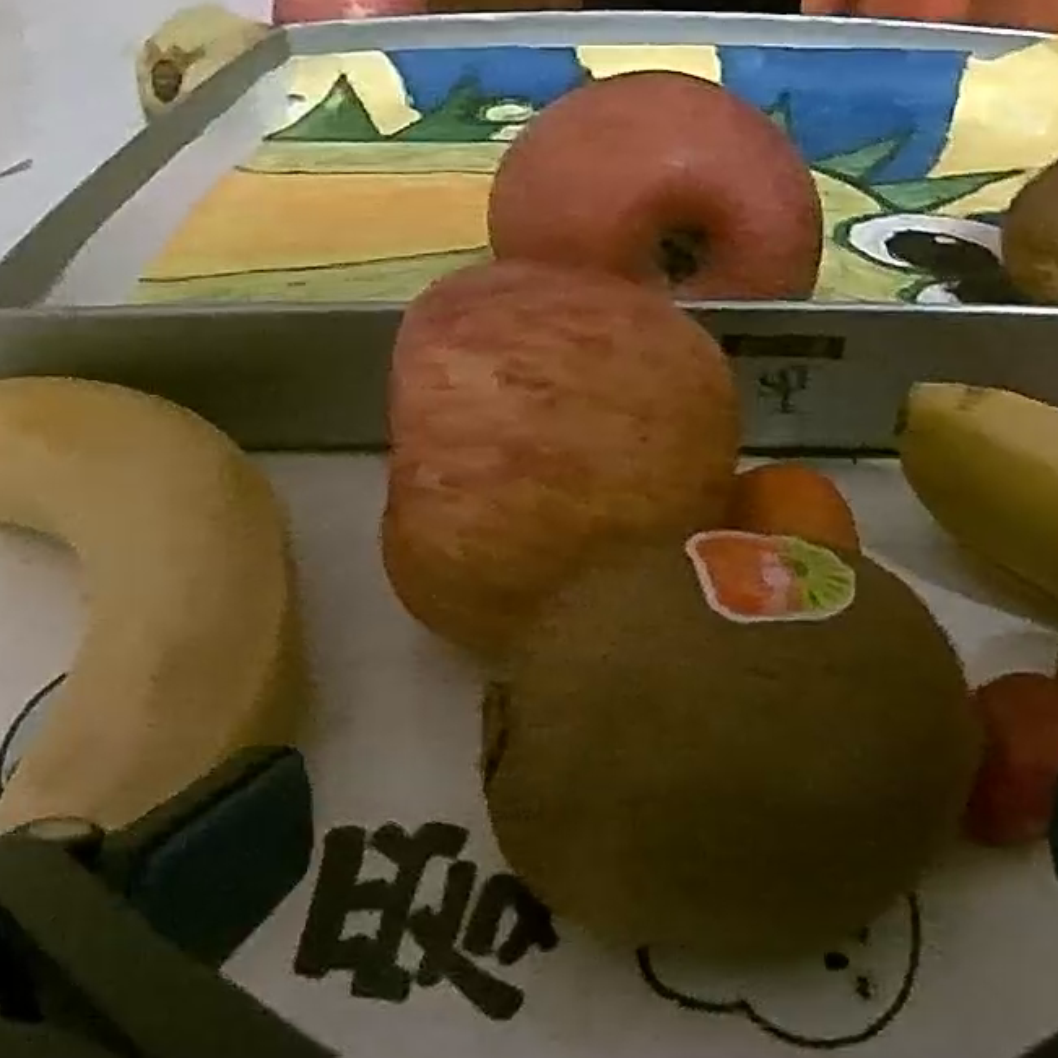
Measured from the camera, the red apple at x=655, y=179 is 9.1 inches away.
The true length of the kiwi at x=691, y=780, not its pixel size, is 2.5 inches.
The kiwi at x=691, y=780 lies at roughly 5.3 inches from the camera.
